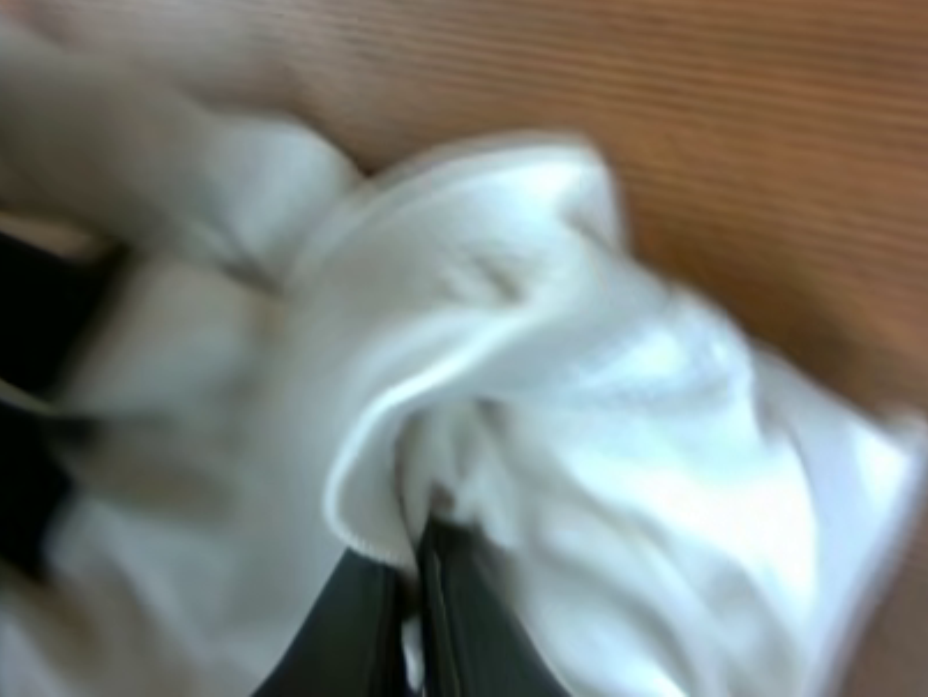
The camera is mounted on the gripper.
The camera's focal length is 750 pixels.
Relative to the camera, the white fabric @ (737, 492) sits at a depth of eleven centimetres.
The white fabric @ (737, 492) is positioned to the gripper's right.
